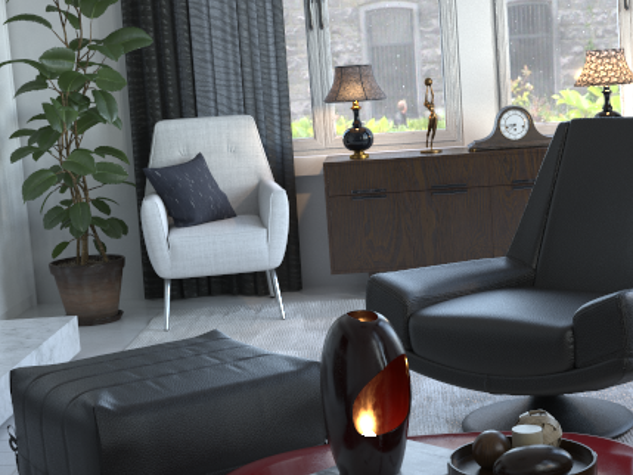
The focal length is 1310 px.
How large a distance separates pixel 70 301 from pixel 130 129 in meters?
0.93

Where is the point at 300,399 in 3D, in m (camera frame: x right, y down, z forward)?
(-0.03, 0.36, 2.91)

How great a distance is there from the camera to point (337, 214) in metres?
5.56

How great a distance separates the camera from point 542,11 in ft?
19.3

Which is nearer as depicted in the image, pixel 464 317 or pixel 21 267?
pixel 464 317

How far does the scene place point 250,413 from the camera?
2.84 meters

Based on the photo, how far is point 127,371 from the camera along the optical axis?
2982 mm

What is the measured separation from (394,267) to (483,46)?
113cm

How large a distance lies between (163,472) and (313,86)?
11.3ft

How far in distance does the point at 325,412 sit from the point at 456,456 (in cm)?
23

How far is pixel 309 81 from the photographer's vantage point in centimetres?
600

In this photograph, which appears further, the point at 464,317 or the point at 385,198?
the point at 385,198

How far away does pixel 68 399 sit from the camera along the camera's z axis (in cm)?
283

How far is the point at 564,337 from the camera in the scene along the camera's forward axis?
3150 millimetres

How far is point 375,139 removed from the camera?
5.99m

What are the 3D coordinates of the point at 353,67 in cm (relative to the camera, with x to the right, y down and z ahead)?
(16, -72, 553)

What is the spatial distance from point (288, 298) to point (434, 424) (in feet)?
7.33

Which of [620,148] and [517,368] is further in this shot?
[620,148]

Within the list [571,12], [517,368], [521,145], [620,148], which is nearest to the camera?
[517,368]

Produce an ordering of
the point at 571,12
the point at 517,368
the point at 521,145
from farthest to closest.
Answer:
the point at 571,12
the point at 521,145
the point at 517,368

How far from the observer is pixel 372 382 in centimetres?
229

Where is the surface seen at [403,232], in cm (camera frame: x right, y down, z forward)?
(37, -2, 555)

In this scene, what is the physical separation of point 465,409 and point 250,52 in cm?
253
